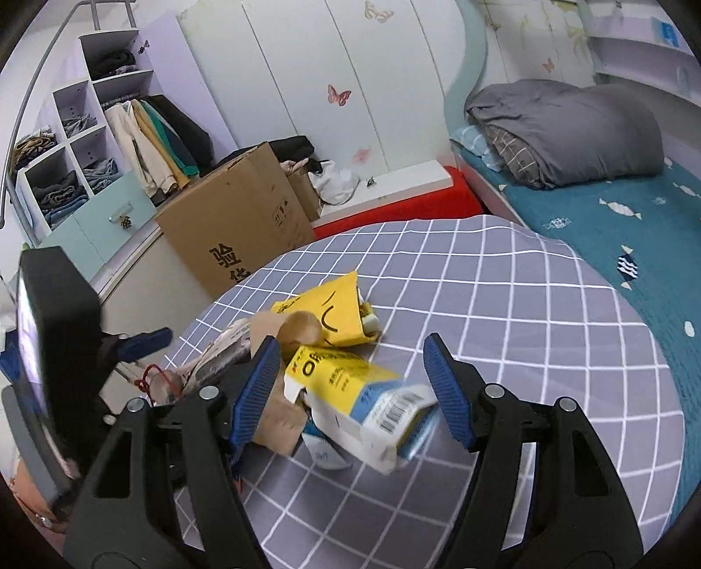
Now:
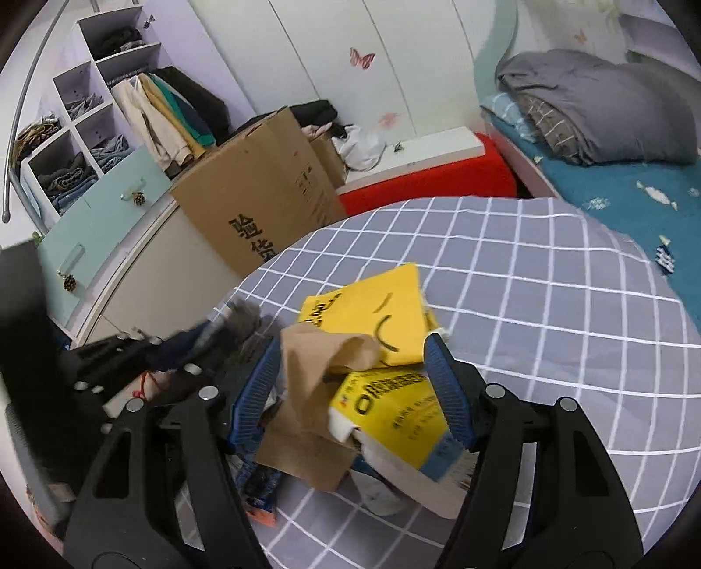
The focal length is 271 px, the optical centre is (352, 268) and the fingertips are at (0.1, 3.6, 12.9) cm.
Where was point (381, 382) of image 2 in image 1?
[324, 354]
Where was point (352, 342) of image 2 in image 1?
[298, 317]
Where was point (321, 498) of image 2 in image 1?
[280, 463]
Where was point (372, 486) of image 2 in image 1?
[319, 445]
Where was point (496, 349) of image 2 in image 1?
[425, 335]
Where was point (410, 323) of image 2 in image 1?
[347, 310]
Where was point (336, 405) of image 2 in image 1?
[289, 371]
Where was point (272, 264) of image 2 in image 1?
[247, 281]
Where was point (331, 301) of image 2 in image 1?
[292, 302]
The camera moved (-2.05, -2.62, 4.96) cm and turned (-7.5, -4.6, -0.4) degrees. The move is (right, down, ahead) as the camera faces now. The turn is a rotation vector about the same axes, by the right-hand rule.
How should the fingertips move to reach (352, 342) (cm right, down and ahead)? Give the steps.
In image 1: (298, 317)
Lens distortion: small
Corrected for the turn = (298, 317) rotated by (7.5, 4.6, 0.4) degrees = (321, 280)
Disparity in y = 280 - 342 = -62 px
Pixels from centre = 280 - 268 = 12 px
Depth = (focal length * move down - pixels from centre * move ahead) / disparity = (271 * (-2.62) - 12 * 4.96) / (-62) = (-710.02 - 59.52) / (-62) = -769.54 / (-62) = 12.4 cm
Right of the camera = (x - centre x) * depth / focal length = (352 - 352) * 12.4 / 271 = 0.0 cm
Down from the camera = (y - centre y) * depth / focal length = (342 - 268) * 12.4 / 271 = 3.4 cm
Offset = (right, down, depth) - fingertips = (0.0, 3.4, 12.4) - (0.1, 3.6, 12.9) = (-0.1, -0.2, -0.5) cm
Would the fingertips close on that exact spot? yes
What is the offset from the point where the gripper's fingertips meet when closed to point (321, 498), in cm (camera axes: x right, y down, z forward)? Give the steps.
In image 1: (280, 463)
Lens distortion: too large to triangulate
Depth by eye ≈ 12.7 cm
Right of the camera ≈ -2.0 cm
Down from the camera ≈ 14.9 cm
Offset = (right, down, depth) - fingertips = (-2.0, 14.9, 12.7) - (0.1, 3.6, 12.9) = (-2.1, 11.3, -0.2) cm
Would the fingertips close on that exact spot? no
